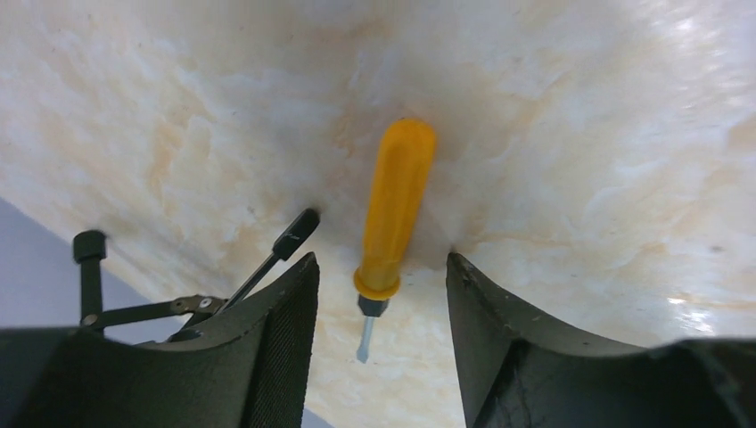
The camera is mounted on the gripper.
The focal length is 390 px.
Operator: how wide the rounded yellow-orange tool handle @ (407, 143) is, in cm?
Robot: 1.7 cm
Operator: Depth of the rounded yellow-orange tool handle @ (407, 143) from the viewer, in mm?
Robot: 115 mm
